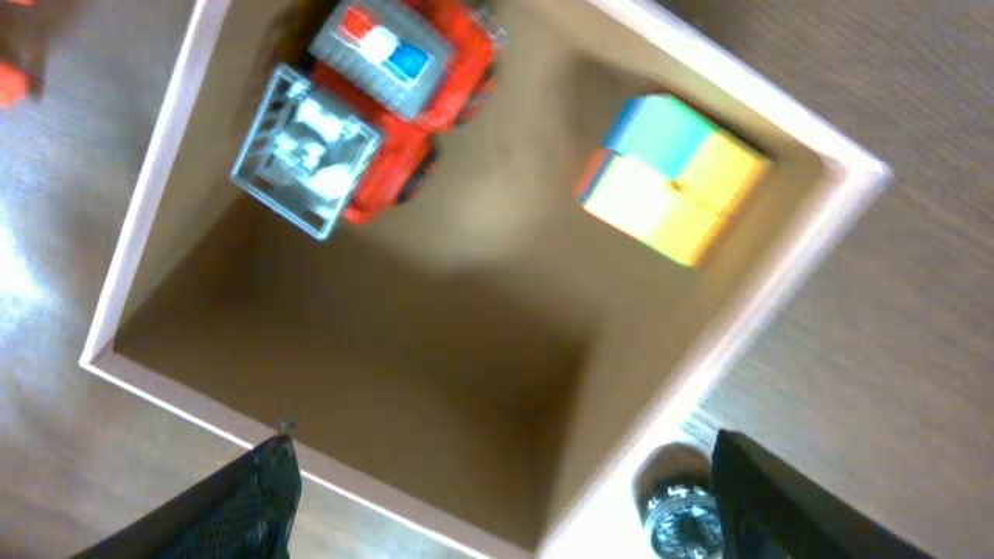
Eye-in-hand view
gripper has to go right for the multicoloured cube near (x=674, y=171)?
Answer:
yes
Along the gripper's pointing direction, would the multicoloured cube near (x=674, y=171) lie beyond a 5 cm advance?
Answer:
yes
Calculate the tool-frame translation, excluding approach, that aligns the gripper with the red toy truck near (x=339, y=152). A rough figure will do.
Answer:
left: 5 cm / up: 4 cm
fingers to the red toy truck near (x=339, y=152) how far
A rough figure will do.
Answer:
12 cm
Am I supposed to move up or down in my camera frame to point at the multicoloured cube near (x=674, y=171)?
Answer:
up
